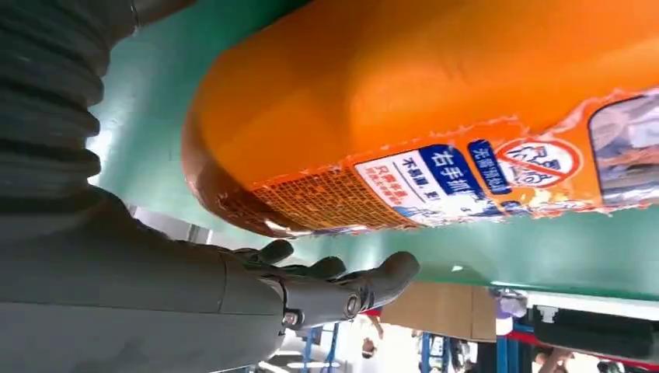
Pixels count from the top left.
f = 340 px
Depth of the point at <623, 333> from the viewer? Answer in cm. approx. 68.5cm
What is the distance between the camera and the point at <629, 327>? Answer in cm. approx. 68.2cm
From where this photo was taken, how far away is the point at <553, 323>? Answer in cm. approx. 76.3cm
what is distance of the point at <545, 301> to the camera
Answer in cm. approx. 69.0cm
